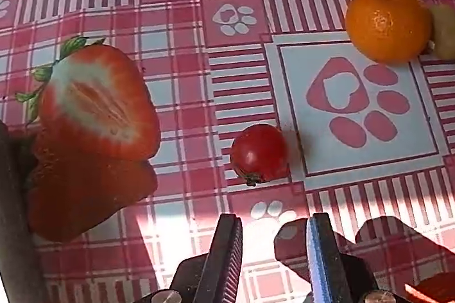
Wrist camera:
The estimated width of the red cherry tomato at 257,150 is 2.1 cm.
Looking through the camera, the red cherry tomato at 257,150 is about 14.1 cm away.
